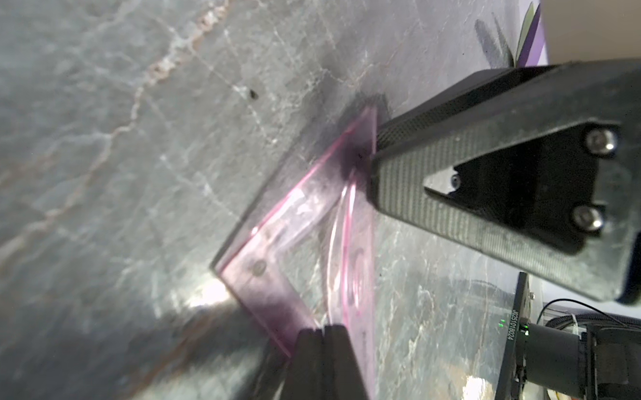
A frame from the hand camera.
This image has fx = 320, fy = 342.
**Find the distance between the triangle at (286,210) and the camera. Report lengths in inches.**
3.8 inches.

**Could you estimate how far point (208,54) is from the camera, in inches?**
2.8 inches.

**What's the distance to point (214,183) from the camera position, in inches?**
3.0 inches.

